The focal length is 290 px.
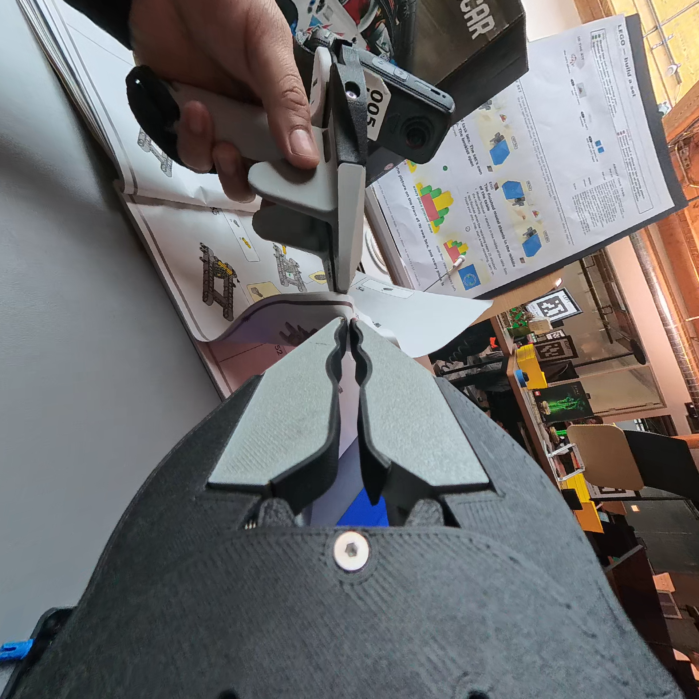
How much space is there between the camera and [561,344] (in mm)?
2067

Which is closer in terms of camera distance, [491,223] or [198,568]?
[198,568]

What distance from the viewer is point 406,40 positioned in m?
0.266

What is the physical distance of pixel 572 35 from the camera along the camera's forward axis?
400mm

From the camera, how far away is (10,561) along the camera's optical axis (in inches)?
4.73

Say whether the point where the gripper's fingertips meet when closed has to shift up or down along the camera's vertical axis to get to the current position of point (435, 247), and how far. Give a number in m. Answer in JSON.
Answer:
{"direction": "up", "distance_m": 0.129}

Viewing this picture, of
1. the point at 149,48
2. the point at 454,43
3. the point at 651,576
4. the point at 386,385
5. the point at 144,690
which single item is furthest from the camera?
the point at 651,576

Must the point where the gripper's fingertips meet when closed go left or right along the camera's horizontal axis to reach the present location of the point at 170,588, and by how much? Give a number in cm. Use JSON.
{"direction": "left", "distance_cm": 2.7}

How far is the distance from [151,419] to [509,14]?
1.265 ft

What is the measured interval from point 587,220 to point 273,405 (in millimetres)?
530

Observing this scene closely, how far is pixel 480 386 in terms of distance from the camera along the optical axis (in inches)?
83.14

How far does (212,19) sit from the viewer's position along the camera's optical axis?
0.469 ft

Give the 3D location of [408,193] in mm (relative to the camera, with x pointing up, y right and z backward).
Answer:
(215, 81, -403)

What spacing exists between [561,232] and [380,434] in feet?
1.583

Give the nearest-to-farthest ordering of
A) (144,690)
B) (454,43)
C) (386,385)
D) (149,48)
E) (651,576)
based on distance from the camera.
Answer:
(144,690) → (386,385) → (149,48) → (454,43) → (651,576)

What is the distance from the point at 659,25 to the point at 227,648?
693.0 centimetres

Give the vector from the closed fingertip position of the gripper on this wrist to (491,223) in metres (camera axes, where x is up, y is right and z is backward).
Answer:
(0.162, 0.199, -0.257)

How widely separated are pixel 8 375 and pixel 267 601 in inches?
6.80

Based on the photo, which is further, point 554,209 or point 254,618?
point 554,209

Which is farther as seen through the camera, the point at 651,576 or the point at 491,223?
the point at 651,576

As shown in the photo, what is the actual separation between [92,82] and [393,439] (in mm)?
297

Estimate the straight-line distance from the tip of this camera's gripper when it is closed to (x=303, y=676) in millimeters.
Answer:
128

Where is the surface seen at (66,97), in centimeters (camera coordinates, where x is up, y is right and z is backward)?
(16.4, -18.5, -19.2)

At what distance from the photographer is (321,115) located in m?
0.174

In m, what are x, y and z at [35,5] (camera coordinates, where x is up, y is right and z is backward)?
(0.221, -0.202, -0.188)

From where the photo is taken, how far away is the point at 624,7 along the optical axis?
3954mm

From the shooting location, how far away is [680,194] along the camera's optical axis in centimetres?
45.4
